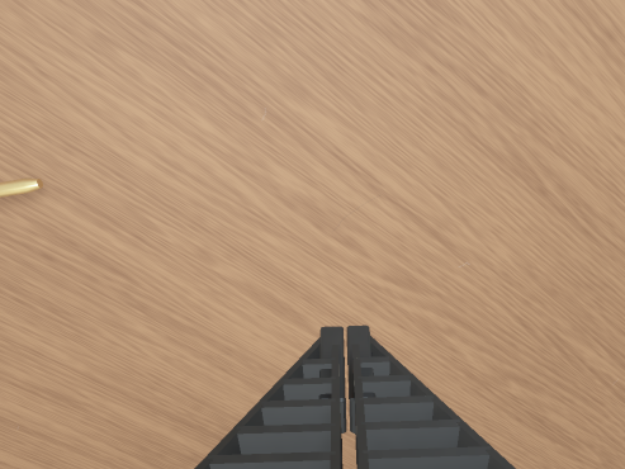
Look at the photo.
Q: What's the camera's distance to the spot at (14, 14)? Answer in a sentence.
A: Its depth is about 264 mm.
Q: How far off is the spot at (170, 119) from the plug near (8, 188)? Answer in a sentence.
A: It comes to 99 mm.
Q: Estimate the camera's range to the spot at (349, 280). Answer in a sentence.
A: It's about 342 mm away.
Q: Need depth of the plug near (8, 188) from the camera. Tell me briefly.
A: 304 mm, roughly.
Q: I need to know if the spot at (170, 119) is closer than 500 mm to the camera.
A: yes
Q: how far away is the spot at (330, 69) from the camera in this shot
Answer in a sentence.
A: The camera is 273 mm from the spot at (330, 69).
